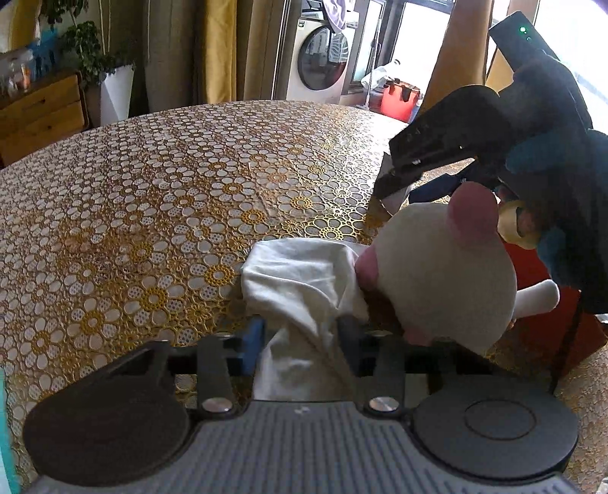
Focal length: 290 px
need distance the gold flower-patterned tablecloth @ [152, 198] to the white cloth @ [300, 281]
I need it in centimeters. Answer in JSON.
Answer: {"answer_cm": 16.1}
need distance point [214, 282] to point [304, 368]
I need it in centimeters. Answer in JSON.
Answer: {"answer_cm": 8.3}
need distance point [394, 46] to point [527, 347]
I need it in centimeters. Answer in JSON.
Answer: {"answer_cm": 267.2}
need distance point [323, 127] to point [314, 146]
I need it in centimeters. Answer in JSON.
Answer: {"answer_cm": 7.1}
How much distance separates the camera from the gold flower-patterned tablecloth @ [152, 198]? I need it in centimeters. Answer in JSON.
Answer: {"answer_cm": 22.6}
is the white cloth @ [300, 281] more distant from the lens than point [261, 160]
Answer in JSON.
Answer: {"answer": false}
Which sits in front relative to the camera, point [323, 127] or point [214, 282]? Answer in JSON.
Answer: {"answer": "point [214, 282]"}
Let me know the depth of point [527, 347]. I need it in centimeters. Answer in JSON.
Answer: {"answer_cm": 16.8}
